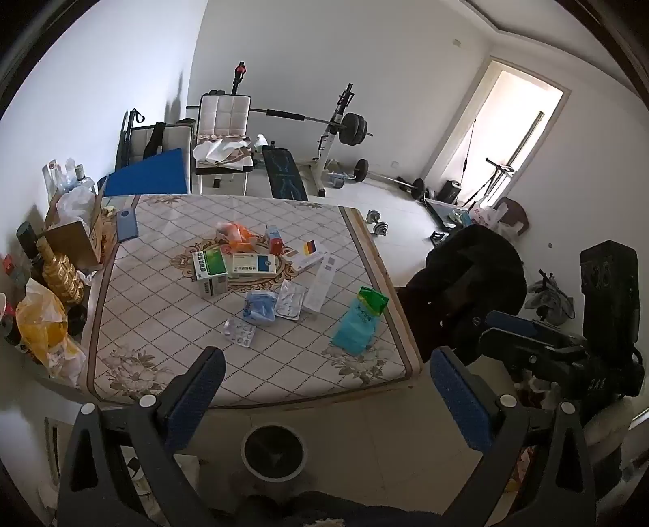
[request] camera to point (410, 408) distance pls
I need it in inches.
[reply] Its depth is about 50 in.
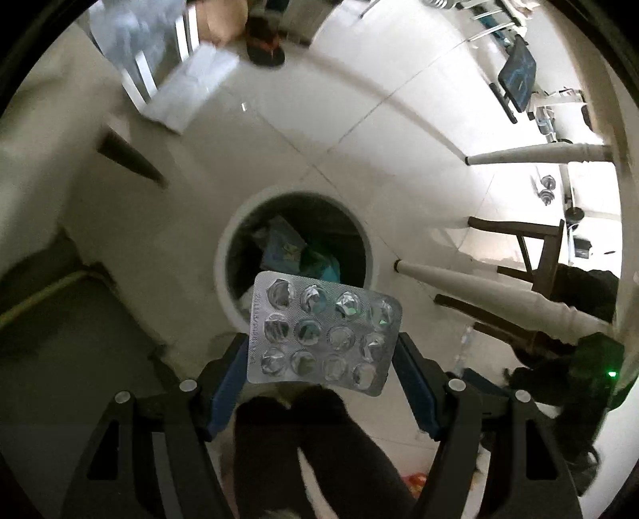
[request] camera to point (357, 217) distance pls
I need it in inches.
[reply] Its depth is about 14 in.
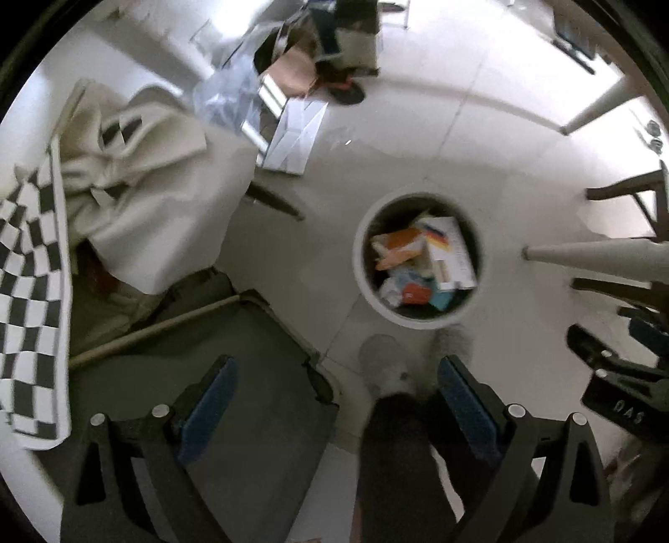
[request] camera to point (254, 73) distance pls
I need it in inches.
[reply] Its depth is about 19 in.
